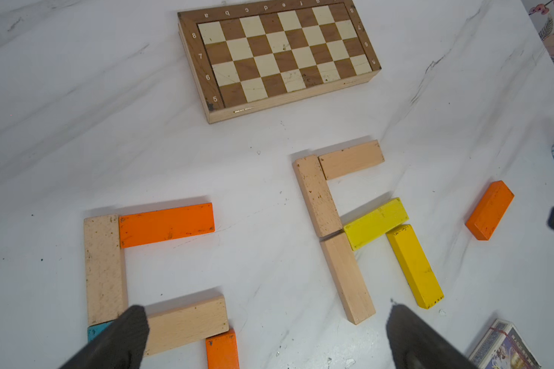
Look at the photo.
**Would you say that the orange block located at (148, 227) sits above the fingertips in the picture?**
Yes.

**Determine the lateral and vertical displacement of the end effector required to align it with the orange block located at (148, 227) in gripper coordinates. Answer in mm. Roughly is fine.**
Move 119 mm to the left and 66 mm down.

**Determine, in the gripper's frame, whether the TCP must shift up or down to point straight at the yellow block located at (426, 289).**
Move down.

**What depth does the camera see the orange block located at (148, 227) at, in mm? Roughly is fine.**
Looks like 250 mm.

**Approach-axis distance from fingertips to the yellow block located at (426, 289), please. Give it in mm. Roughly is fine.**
Close to 153 mm.

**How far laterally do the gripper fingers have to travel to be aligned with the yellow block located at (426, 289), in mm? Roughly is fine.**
Probably 190 mm to the right.

